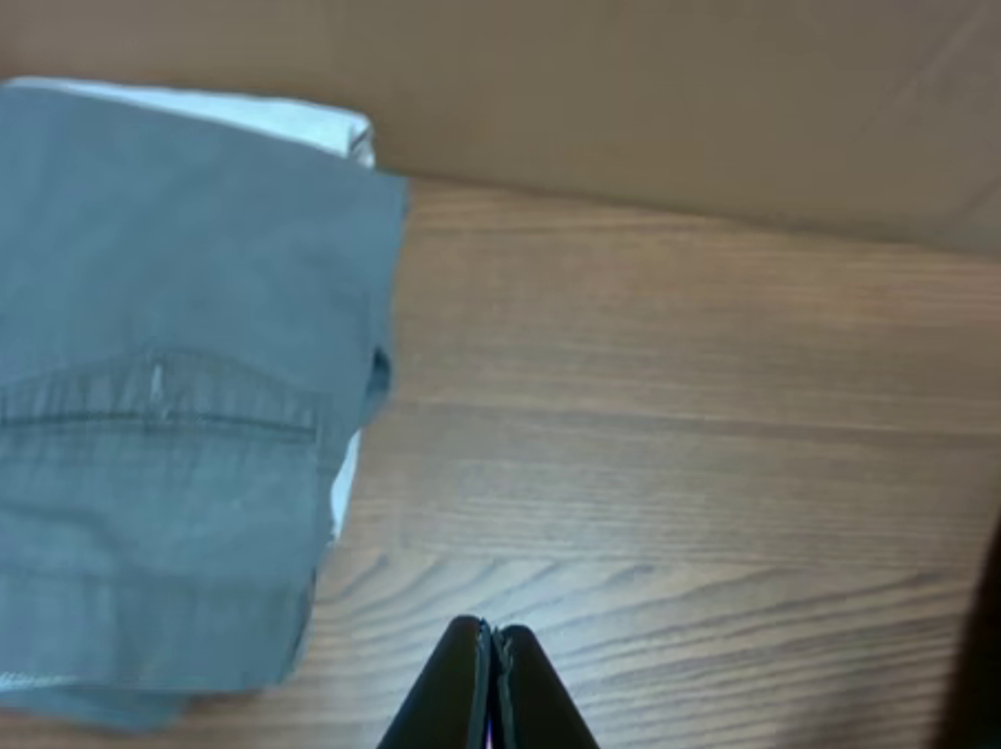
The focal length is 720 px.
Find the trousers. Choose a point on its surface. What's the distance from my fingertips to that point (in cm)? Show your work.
Where the fingertips would meet: at (488, 653), depth ≈ 9.5 cm
Trousers: at (76, 378), depth ≈ 28.7 cm
Forward = object depth - fingertip depth = 28.7 - 9.5 = 19.2 cm
Right of the fingertips ≈ -16.8 cm
Down from the fingertips ≈ -4.2 cm
Total distance = sqrt(forward^2 + right^2 + down^2) = sqrt(19.2^2 + (-16.8)^2 + (-4.2)^2) = 25.9 cm
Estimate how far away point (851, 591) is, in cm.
41.9
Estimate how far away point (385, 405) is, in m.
0.408
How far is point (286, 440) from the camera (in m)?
0.297
